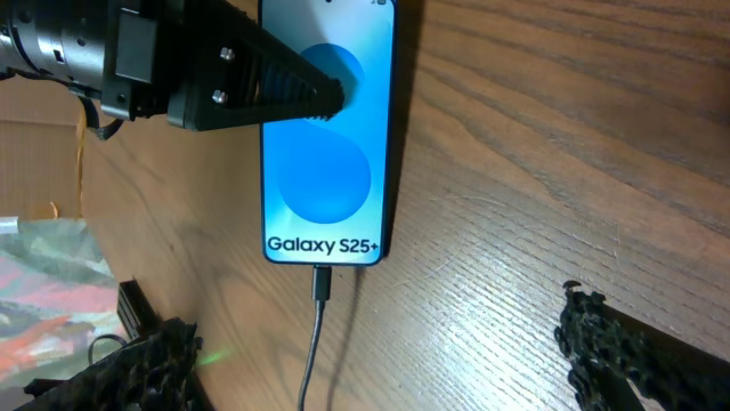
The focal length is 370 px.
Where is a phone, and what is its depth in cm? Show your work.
Pixel: (323, 155)
Opposite edges: (261, 132), (389, 132)
Span in the image = 389 - 261 = 128 px
Physical span ≈ 7.5 cm
Depth = focal length × physical span / span in the image = 370 × 7.5 / 128 = 21.7 cm
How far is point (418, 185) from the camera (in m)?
0.22
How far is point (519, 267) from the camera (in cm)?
18.1
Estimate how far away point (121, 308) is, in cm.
57.1
